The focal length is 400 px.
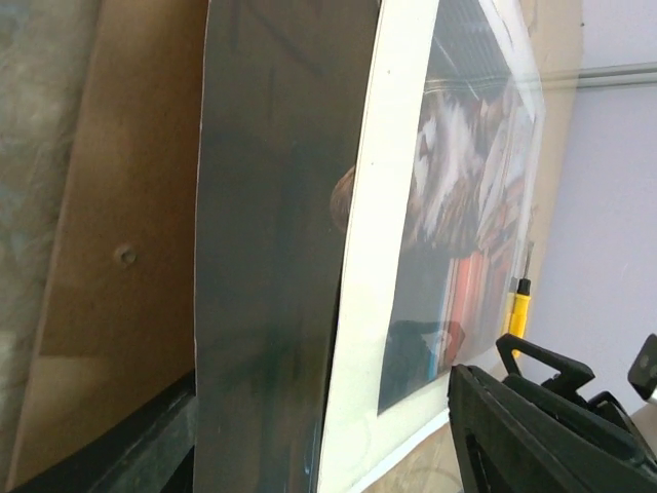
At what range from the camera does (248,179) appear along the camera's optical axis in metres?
0.113

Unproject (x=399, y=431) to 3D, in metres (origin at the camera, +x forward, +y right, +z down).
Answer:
(0.231, 0.040, 0.106)

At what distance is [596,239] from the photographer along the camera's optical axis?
0.697 meters

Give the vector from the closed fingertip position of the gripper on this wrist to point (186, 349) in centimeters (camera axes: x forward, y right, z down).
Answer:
(1.0, -3.9, -0.7)

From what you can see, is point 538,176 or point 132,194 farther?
point 538,176

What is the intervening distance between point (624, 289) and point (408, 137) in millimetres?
665

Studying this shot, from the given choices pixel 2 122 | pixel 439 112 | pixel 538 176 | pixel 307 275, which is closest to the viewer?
pixel 2 122

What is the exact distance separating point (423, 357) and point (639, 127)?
732mm

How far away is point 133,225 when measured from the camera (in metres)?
0.090

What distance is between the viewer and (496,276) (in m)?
0.379

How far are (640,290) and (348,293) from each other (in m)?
0.698

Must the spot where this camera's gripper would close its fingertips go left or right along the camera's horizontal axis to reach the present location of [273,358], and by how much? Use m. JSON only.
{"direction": "left", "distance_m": 0.020}

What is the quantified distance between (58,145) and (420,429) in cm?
25.6

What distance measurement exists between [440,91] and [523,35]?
0.186 m

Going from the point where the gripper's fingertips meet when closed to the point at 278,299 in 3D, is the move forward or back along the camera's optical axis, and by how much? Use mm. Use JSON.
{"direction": "forward", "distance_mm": 35}

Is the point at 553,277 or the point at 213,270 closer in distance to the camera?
the point at 213,270

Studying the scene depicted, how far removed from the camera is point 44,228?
0.076 m

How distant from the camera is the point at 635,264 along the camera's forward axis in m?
0.660

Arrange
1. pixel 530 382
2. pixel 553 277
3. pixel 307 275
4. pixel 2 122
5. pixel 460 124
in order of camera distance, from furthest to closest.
pixel 553 277
pixel 530 382
pixel 460 124
pixel 307 275
pixel 2 122

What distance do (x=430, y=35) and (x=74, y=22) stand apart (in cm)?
16.4

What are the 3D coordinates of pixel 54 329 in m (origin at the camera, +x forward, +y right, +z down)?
(0.080, -0.055, 0.016)

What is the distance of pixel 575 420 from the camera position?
0.250 metres

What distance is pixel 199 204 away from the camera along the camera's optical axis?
0.332ft

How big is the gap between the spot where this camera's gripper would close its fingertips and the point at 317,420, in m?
0.072

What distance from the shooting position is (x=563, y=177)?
0.750 metres

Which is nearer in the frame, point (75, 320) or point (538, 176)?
point (75, 320)

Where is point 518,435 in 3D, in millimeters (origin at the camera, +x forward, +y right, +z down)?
(61, 29, 29)
